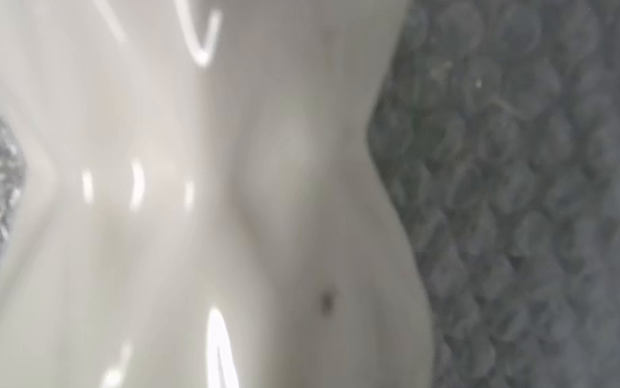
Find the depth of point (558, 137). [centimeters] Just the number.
9.9
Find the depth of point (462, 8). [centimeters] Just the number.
8.9
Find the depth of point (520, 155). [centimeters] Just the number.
9.9
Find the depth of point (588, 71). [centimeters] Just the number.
9.6
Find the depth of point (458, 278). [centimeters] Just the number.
10.5
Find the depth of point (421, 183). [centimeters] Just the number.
9.7
